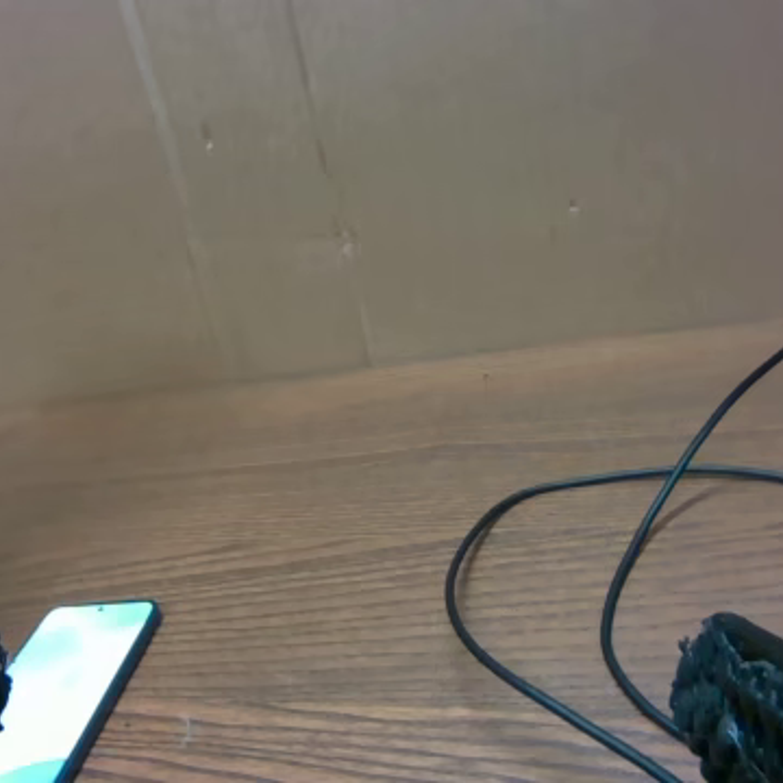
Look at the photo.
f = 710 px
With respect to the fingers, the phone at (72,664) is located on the left.
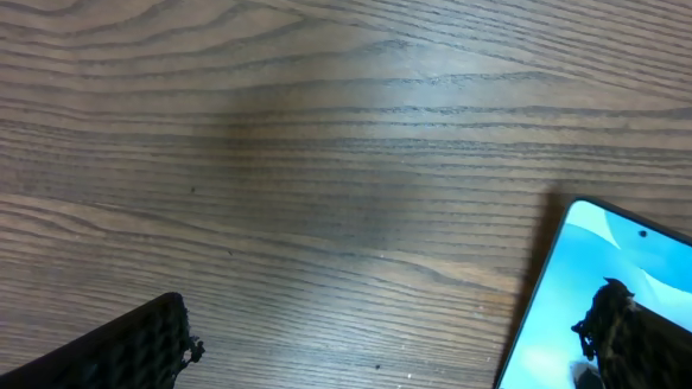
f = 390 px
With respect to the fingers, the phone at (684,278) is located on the right.
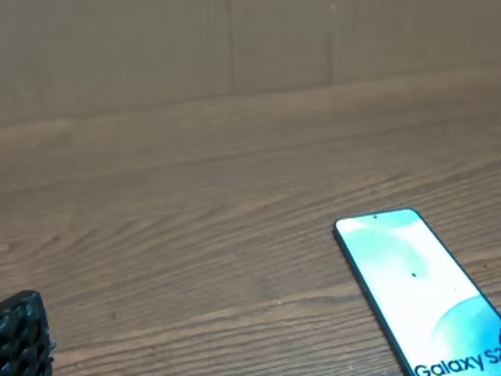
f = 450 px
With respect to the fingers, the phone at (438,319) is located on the right.
